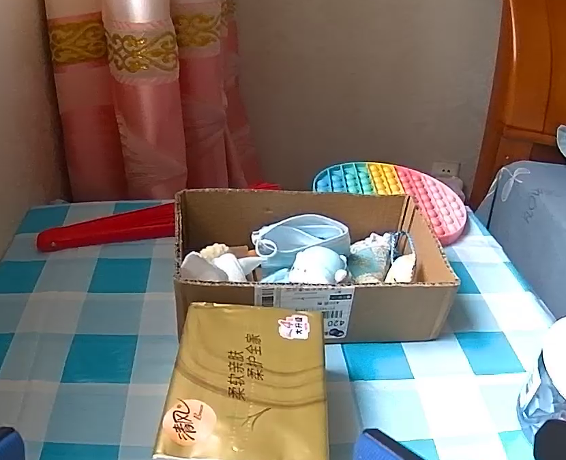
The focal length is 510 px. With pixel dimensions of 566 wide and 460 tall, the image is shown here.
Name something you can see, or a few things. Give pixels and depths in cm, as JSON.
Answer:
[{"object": "gold tissue pack", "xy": [244, 414], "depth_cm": 26.7}, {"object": "bench", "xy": [71, 380], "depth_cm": 35.2}, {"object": "cardboard box", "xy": [314, 291], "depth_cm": 37.5}]

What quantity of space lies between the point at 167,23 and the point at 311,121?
2.448 feet

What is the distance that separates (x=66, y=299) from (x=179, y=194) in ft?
0.47

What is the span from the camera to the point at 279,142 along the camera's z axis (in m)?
1.29

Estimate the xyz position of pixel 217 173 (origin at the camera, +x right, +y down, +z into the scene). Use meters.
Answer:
(-0.102, -0.089, 0.798)

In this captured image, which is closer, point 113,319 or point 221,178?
point 113,319

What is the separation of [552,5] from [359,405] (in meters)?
1.15

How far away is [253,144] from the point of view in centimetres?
125.7

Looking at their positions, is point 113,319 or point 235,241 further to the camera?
point 235,241

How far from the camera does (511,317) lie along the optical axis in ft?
1.52

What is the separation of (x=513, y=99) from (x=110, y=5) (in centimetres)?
92.3

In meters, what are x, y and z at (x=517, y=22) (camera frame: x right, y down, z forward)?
(0.567, -0.499, 1.041)

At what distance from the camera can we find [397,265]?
1.444ft

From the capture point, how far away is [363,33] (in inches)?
46.44

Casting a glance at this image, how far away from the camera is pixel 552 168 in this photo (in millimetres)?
1133

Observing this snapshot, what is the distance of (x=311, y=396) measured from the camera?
0.28 m

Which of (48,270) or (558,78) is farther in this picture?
(558,78)

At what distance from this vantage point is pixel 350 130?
1.30 metres
